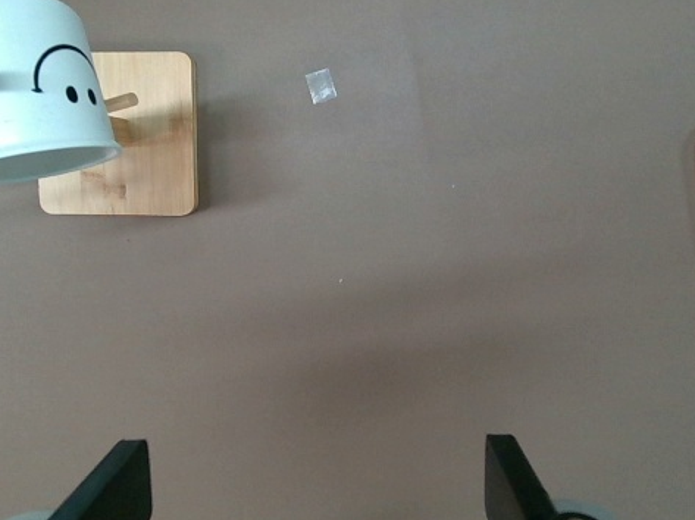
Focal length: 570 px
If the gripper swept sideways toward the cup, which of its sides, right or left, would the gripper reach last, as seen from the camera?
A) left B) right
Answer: A
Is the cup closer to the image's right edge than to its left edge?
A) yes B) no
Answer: B
